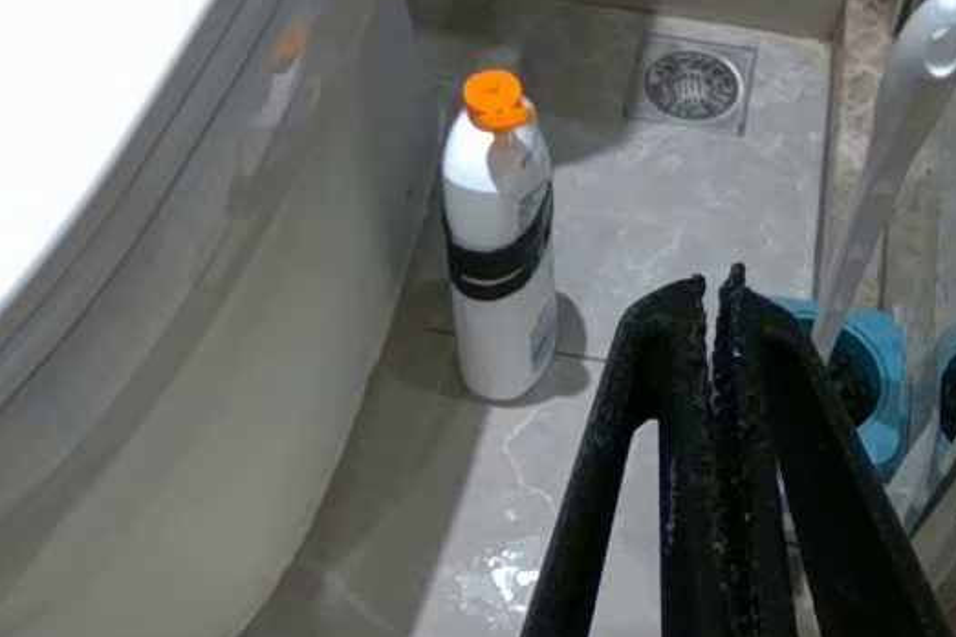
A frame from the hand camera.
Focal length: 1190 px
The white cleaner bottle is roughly 5.8 cm across.
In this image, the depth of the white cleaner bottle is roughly 59.6 cm.
